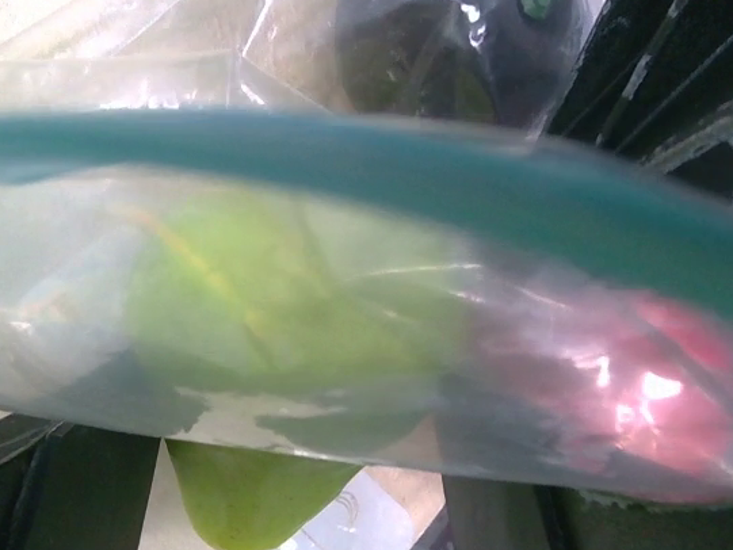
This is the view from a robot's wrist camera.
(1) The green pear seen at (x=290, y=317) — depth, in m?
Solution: 0.116 m
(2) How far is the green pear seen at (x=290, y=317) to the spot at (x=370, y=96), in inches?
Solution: 2.9 in
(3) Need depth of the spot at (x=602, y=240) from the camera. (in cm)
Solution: 10.1 cm
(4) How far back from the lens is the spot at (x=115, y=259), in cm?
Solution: 12.8 cm
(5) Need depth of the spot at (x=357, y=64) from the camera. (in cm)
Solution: 15.7 cm
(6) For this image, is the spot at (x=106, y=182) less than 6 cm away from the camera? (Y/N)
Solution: N
